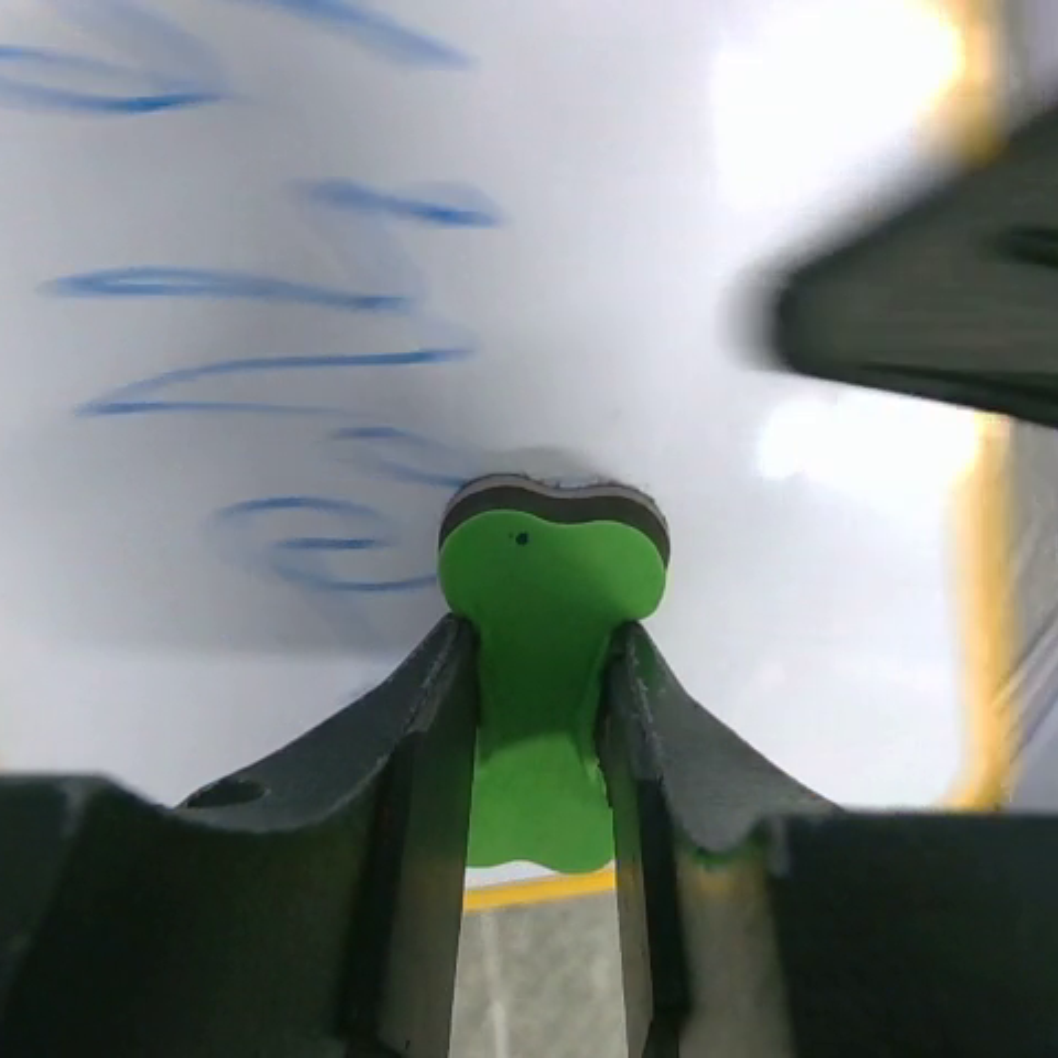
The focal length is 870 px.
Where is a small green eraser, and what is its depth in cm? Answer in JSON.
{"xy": [549, 567], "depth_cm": 13.7}
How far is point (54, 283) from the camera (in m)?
0.134
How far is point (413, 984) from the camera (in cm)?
8.6
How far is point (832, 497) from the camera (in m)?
0.152
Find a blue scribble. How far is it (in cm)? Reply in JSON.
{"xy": [378, 31], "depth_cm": 12.0}
